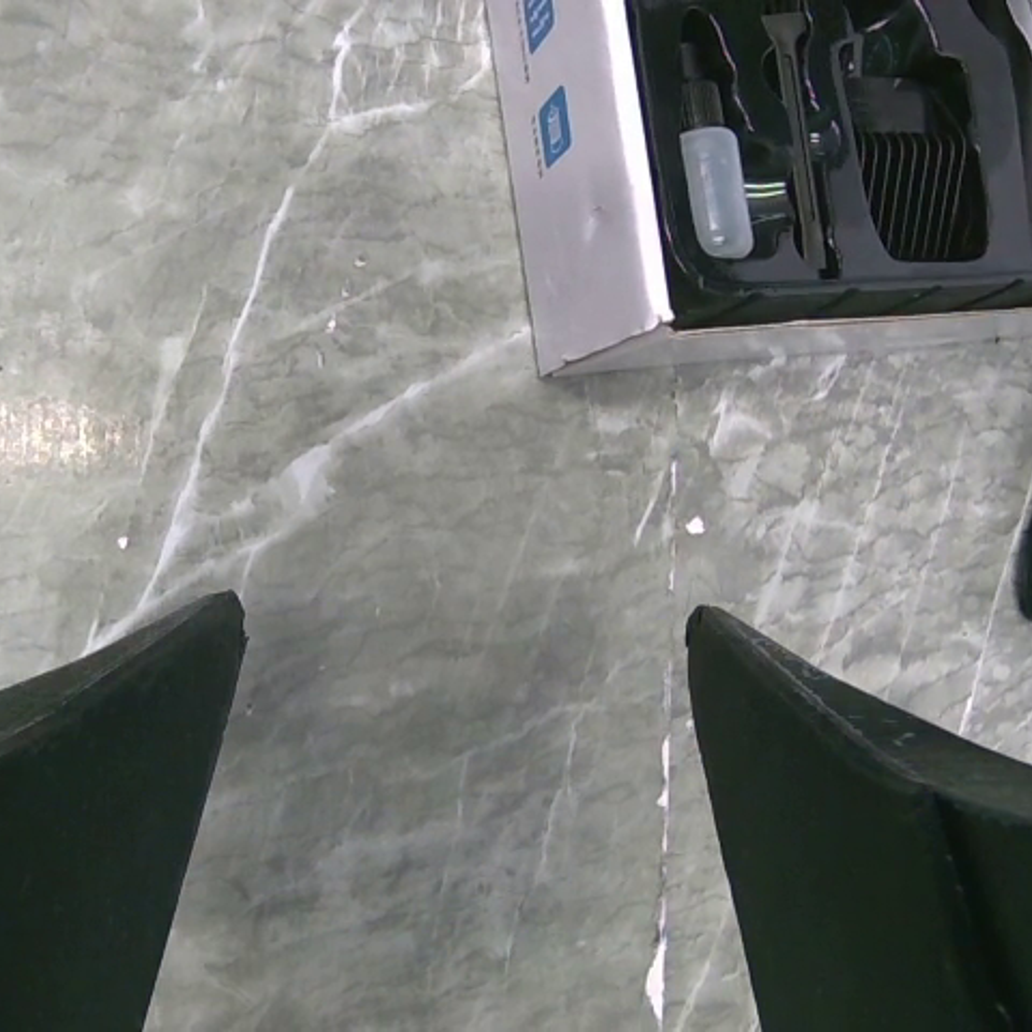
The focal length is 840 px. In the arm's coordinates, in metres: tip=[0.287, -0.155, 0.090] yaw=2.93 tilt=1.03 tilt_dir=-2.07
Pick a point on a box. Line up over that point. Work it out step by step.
Box: at (624, 295)
Spot straight below the gripper: (348, 611)
Offset right in the image ≈ 0.049 m
Offset up in the image ≈ 0.074 m
Image right, in the arm's axes = (cos(yaw), sin(yaw)) = (cos(2.93), sin(2.93)) = (-0.978, 0.210)
Image up, in the arm's axes = (-sin(yaw), cos(yaw)) = (-0.210, -0.978)
Move = offset right * image right + offset up * image up = 0.049 * (-0.978, 0.210) + 0.074 * (-0.210, -0.978) = (-0.063, -0.062) m
Goal = tip + move = (0.287, -0.155) + (-0.063, -0.062) = (0.224, -0.217) m
Distance to move = sqrt((-0.063)^2 + (-0.062)^2) = 0.088 m
Lined up already (within 0.02 m)? 0.088 >= 0.02, so no
